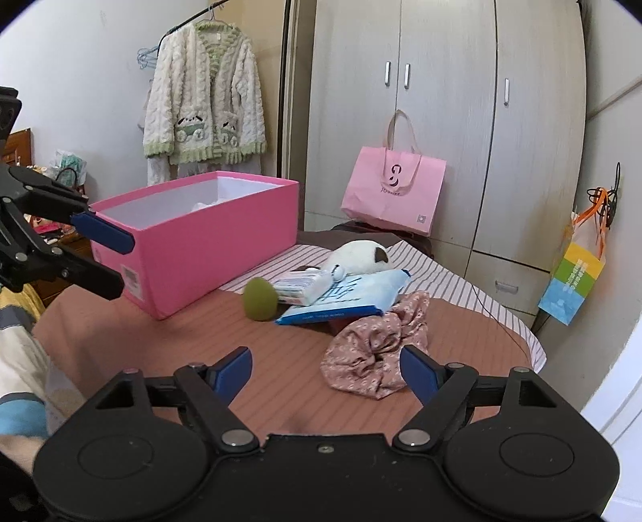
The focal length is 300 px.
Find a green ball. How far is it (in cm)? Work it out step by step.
Position in the image: (259, 299)
Endpoints: (260, 277), (260, 321)
Size in the image = 321 − 277 = 44 px
Actual size ≈ 4.8 cm
Distance from the camera = focal length × actual size ÷ size in the image = 300 × 4.8 ÷ 44 = 32.7 cm
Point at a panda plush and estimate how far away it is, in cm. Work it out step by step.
Position in the image: (357, 252)
Endpoints: (324, 260), (387, 254)
Size in the image = √((387 − 324)² + (260 − 254)²) = 63 px
Actual size ≈ 7.6 cm
Distance from the camera = focal length × actual size ÷ size in the image = 300 × 7.6 ÷ 63 = 36.2 cm
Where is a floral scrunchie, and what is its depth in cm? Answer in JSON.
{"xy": [377, 349], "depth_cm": 25.2}
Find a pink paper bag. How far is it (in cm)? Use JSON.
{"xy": [395, 192], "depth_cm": 92.7}
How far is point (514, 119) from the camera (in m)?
0.74
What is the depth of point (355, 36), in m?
0.84
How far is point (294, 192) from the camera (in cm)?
46.2
